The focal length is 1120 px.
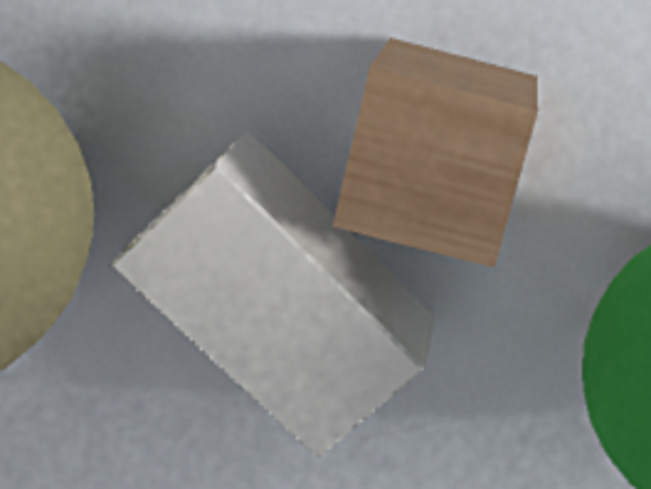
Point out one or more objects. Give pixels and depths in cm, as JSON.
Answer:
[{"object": "block", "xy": [437, 151], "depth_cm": 19.8}]

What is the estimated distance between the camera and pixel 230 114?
234 mm

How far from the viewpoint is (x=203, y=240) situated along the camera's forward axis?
216 mm

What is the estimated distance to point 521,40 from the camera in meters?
0.218

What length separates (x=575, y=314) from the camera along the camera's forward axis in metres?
0.236

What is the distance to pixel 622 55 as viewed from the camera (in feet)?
0.707

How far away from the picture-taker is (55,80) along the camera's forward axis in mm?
238
